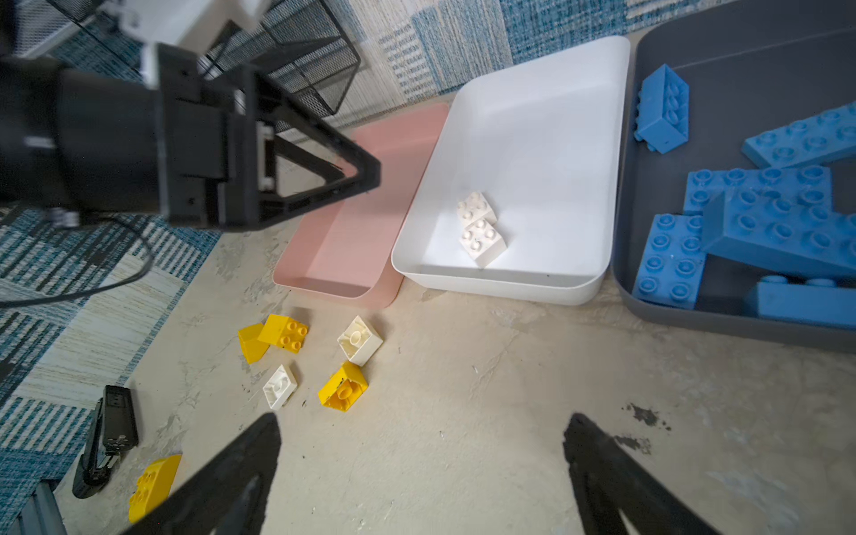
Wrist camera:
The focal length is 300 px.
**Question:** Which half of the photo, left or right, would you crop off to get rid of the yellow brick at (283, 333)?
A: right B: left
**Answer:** B

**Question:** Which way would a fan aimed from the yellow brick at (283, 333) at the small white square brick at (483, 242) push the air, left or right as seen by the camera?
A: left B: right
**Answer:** B

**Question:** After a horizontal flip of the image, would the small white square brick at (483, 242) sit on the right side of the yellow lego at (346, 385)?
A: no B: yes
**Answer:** A

